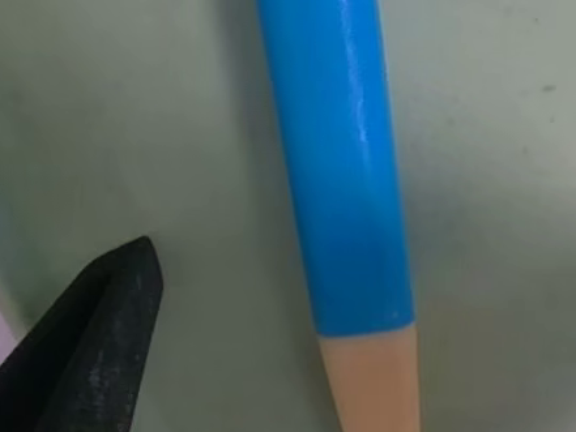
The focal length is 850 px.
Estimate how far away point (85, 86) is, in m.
0.12
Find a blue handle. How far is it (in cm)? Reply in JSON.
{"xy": [320, 141], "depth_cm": 10.3}
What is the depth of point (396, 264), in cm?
11.3
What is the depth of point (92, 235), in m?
0.12
